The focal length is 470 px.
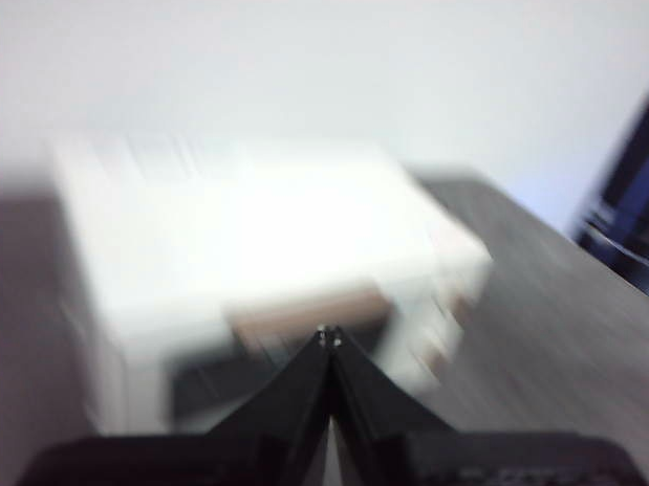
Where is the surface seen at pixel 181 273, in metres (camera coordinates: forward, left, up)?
(0.321, 0.096, -0.021)

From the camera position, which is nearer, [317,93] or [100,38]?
[100,38]

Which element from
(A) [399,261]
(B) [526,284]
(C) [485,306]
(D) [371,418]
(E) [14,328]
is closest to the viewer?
(D) [371,418]

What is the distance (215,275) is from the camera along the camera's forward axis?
0.329 m

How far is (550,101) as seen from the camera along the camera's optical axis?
3.122ft

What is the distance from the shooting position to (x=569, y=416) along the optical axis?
57.4 cm

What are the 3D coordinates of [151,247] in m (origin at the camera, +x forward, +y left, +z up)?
(0.332, 0.120, -0.003)

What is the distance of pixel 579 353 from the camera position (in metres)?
0.678

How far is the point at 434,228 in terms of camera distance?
0.464 meters

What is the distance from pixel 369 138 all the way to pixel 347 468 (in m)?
0.800

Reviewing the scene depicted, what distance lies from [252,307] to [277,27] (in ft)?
1.661

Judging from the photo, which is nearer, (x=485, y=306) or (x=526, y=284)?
(x=485, y=306)

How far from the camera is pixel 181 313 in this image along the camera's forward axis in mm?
302

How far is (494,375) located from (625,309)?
0.362m

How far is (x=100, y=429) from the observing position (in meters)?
0.390

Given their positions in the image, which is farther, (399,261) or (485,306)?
(485,306)

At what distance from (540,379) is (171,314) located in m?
0.510

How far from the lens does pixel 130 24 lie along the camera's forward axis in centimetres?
59.9

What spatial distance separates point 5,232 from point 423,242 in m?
0.499

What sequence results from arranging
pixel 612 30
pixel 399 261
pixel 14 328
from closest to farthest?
pixel 399 261 → pixel 14 328 → pixel 612 30

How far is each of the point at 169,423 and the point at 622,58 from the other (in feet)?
3.468

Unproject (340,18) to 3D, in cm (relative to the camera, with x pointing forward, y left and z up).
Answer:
(71.4, -2.3, 33.5)

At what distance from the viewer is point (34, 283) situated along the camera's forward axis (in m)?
0.531
